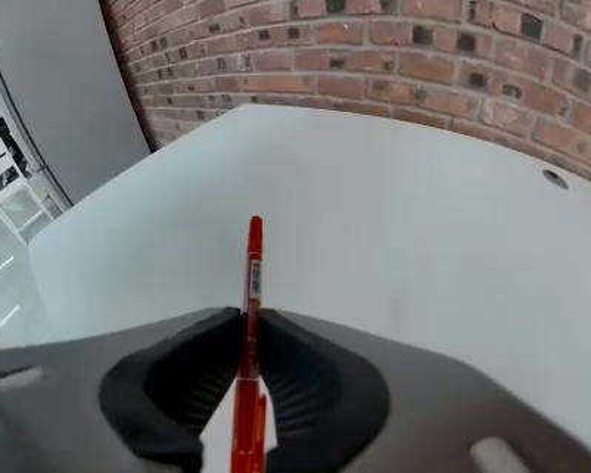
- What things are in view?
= Red pen, gripper, white table, brick wall
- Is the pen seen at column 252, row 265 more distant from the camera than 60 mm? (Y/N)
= Y.
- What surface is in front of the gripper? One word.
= Table
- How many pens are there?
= One pen
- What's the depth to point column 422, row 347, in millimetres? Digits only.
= 172
